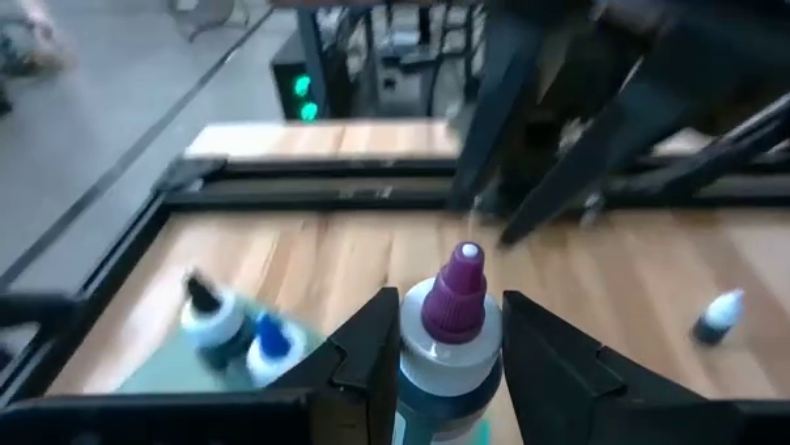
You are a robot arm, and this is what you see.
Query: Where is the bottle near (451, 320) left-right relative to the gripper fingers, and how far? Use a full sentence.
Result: The left/right displacement of the bottle near (451, 320) relative to the tool tip is 0.3cm left.
